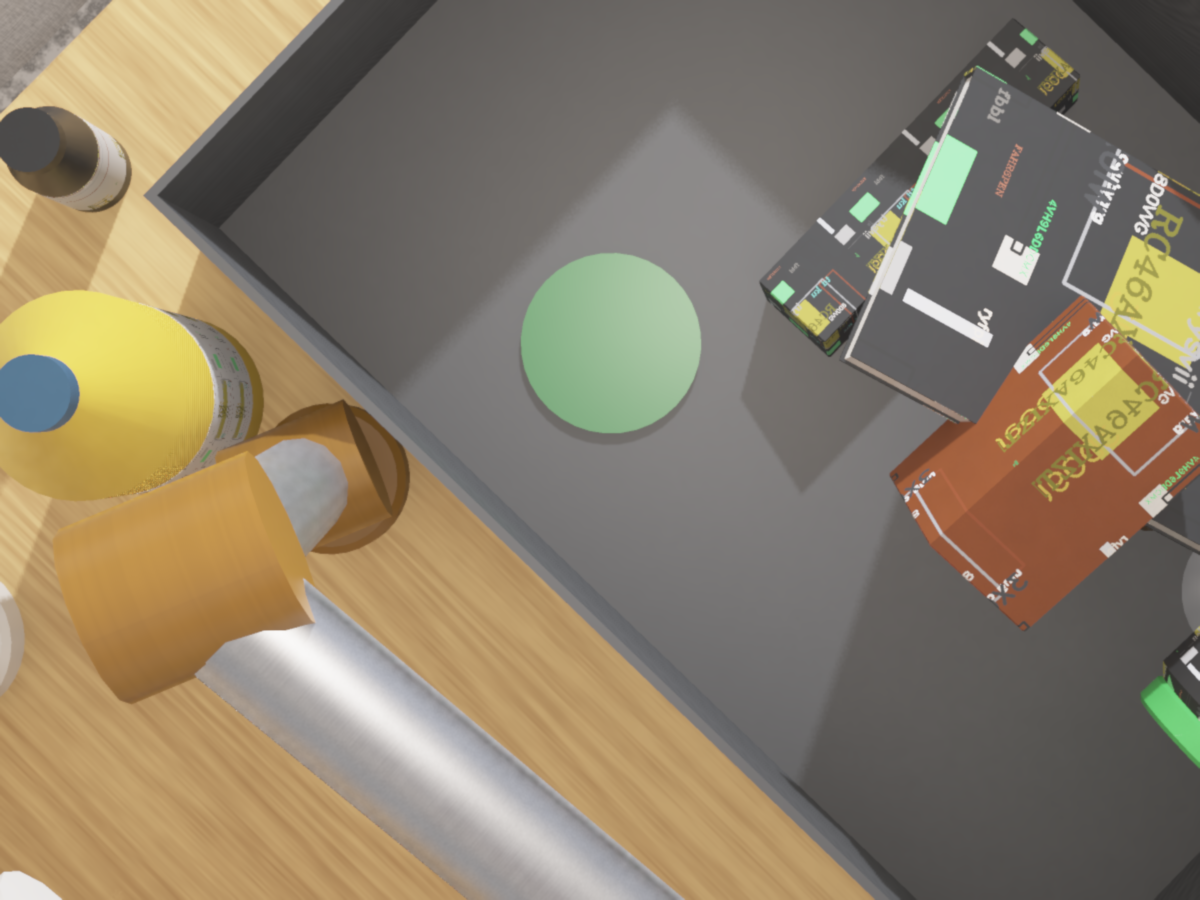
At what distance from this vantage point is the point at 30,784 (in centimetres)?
118.2

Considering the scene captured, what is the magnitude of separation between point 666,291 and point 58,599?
1.161 feet

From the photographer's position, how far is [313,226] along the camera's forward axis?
3.858 ft

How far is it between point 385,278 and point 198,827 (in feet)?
0.99

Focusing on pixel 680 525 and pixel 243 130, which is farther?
pixel 680 525

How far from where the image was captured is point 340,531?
1037 mm

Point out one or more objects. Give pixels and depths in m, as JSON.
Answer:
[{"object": "box", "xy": [1053, 466], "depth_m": 0.980}]

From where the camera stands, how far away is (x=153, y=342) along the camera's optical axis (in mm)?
939

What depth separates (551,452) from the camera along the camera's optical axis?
3.863 feet

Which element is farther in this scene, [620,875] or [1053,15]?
[1053,15]

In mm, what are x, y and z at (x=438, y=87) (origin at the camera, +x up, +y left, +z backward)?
(188, 84, -1175)

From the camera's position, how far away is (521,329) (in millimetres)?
1177

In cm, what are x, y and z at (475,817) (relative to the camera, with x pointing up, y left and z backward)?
(-11.4, 3.9, -70.5)

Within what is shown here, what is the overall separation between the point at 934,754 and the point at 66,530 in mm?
605

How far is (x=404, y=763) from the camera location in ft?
2.29

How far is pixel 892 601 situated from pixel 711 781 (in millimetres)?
133

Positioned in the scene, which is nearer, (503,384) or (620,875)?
(620,875)

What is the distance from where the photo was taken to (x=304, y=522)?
2.734 ft
